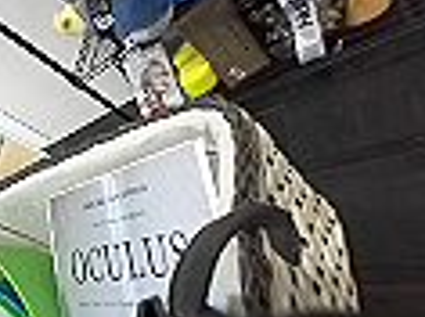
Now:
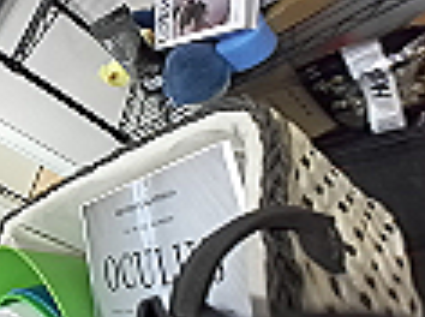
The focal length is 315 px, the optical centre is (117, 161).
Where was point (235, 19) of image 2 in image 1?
out of view
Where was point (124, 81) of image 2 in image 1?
[77, 26]
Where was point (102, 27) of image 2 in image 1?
out of view
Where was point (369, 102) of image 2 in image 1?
[295, 31]
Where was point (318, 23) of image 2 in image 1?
out of view
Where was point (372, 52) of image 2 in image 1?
out of view
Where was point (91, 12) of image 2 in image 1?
out of view
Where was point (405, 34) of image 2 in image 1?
out of view
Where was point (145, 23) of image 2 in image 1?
out of view
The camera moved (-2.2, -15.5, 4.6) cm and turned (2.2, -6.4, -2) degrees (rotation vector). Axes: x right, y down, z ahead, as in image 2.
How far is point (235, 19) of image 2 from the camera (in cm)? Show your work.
Same point in image 1: out of view, so can't triangulate
Depth by eye ~ 64.3 cm
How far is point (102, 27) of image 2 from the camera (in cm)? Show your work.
Same point in image 1: out of view, so can't triangulate
Depth by eye ~ 91.8 cm
